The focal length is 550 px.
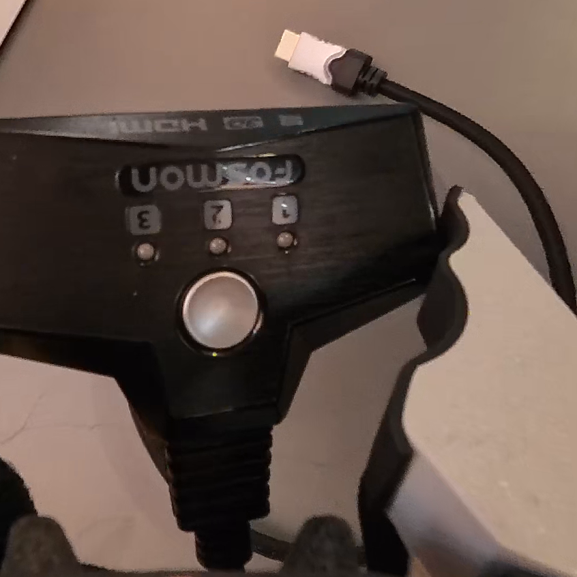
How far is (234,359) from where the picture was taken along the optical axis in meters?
0.104

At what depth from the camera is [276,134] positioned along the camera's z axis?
0.106 meters

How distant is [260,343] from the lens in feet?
0.347

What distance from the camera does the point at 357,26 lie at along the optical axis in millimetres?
290

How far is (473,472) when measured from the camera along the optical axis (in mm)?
73
